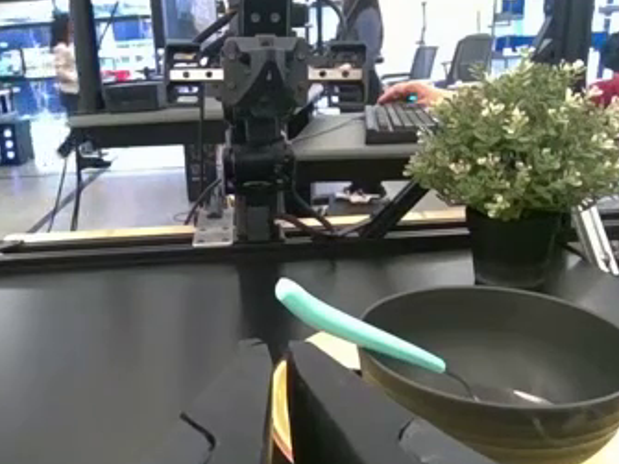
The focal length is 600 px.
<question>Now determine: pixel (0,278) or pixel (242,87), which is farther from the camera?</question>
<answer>pixel (0,278)</answer>
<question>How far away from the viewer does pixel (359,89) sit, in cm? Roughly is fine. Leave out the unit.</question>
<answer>58</answer>
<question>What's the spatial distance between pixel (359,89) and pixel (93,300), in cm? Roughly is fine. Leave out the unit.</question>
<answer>35</answer>
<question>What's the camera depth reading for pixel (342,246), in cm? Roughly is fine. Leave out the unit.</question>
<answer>75</answer>
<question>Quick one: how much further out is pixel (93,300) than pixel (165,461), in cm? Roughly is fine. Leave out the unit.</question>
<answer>57</answer>
